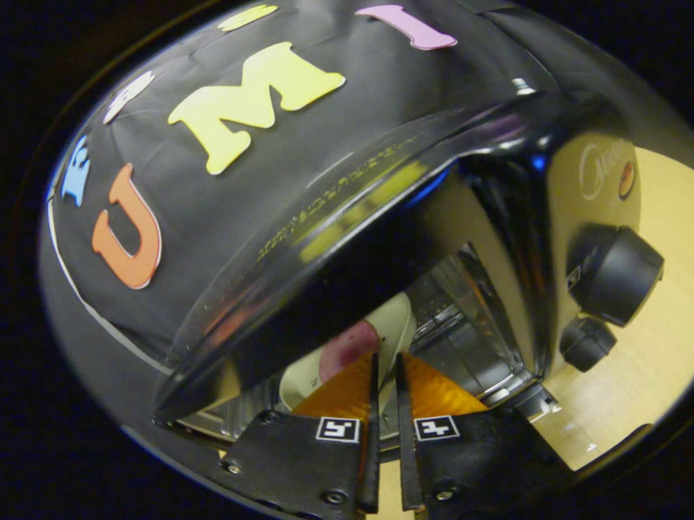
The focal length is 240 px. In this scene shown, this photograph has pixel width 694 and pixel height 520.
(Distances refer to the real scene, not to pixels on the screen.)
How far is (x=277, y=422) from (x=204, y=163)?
20.38 inches

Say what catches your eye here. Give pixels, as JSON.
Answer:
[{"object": "open oven", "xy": [496, 217]}, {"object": "plate", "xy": [391, 325]}]

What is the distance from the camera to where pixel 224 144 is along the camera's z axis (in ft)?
1.243

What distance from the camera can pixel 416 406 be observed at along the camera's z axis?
0.076 m

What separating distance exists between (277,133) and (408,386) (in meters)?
0.495

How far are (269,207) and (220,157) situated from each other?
17.4 centimetres

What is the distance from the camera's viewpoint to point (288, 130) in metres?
0.391

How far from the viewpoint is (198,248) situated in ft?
1.390

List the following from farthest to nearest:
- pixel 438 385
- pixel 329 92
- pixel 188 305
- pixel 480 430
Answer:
pixel 188 305, pixel 329 92, pixel 438 385, pixel 480 430

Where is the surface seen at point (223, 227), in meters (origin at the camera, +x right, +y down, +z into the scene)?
(-0.255, -0.074, 0.427)

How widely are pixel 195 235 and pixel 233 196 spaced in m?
0.126

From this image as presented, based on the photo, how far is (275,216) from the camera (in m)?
0.439

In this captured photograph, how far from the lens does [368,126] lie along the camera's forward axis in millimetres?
401

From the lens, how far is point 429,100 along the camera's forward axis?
1.264 ft

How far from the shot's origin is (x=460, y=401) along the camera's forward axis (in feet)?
0.239

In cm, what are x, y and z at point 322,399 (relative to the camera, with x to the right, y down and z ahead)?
(-1.4, 7.3, 9.1)

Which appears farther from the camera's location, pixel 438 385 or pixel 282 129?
pixel 282 129
